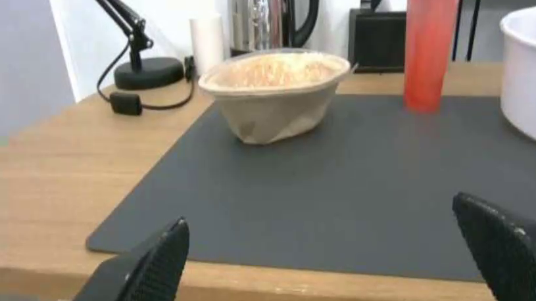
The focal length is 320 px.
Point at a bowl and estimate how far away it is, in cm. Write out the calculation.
Pixel: (273, 95)
Opposite edges: (220, 109), (348, 72)
Apparent size = √((348 - 220)² + (109 - 72)²) = 133 px
True size ≈ 16.6 cm
Distance = focal length × true size / apparent size = 320 × 16.6 / 133 = 39.9 cm
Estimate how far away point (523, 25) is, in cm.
45.6
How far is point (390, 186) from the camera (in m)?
0.342
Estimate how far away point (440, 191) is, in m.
0.331
